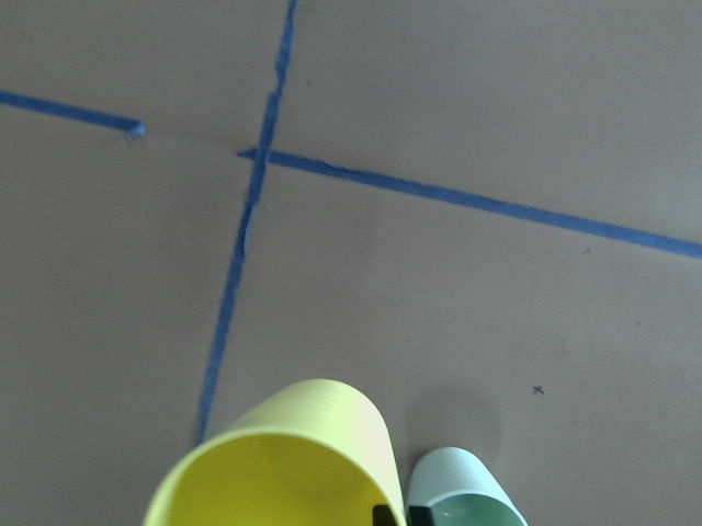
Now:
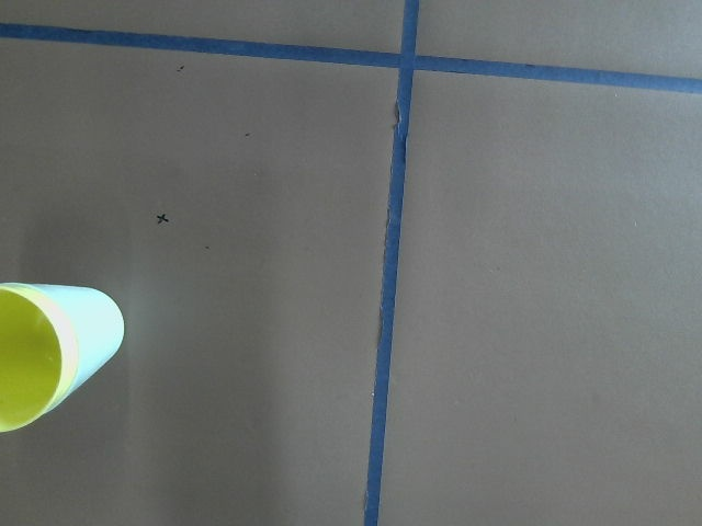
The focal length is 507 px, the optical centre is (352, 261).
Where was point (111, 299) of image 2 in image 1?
[480, 460]
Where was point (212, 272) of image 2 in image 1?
[576, 448]
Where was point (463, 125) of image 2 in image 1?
out of view
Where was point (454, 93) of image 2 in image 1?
out of view
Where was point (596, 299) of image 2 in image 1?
out of view
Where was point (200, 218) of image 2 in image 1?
[575, 396]
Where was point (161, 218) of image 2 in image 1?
[537, 389]
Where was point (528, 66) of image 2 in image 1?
out of view
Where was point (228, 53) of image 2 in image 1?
[636, 243]
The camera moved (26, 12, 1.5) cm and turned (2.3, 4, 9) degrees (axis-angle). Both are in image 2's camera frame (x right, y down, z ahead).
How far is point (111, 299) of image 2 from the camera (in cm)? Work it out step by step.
Same point in image 1: (480, 460)
Lens distortion: small
Corrected for the turn = (480, 460) rotated by (-2.3, -4, -9) degrees = (476, 460)
Parallax in x = 476 - 111 = 365 px
Pixels from centre = 476 - 352 = 124 px
Depth = (focal length * move right - pixels from centre * move ahead) / parallax = (507 * 26 - 124 * 1.5) / 365 = (13182 - 186) / 365 = 12996 / 365 = 35.6 cm
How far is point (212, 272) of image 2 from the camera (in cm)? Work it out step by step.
Same point in image 1: (576, 448)
Lens distortion: small
Corrected for the turn = (576, 448) rotated by (-2.3, -4, -9) degrees = (565, 431)
Parallax in x = 565 - 212 = 353 px
Pixels from centre = 565 - 352 = 213 px
Depth = (focal length * move right - pixels from centre * move ahead) / parallax = (507 * 26 - 213 * 1.5) / 353 = (13182 - 319.5) / 353 = 12862.5 / 353 = 36.4 cm
